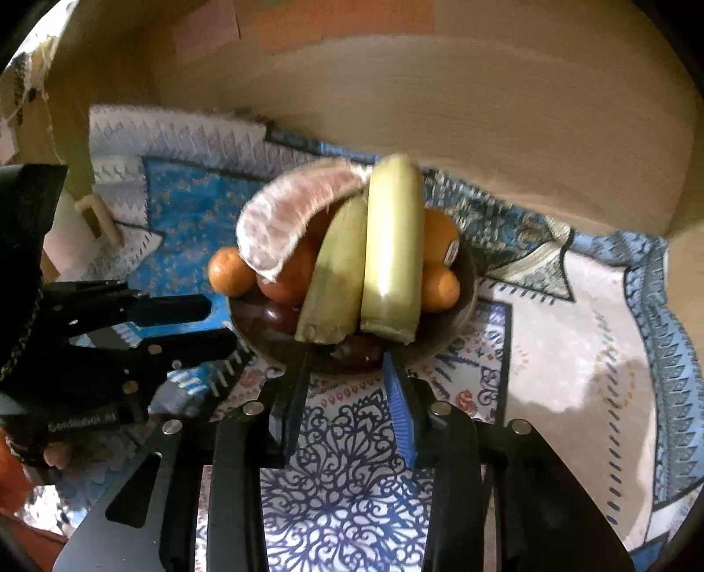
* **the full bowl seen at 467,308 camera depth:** 0.168 m
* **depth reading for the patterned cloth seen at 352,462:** 0.125 m
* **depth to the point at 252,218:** 0.170 m
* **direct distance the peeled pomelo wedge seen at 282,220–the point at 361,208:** 0.054 m
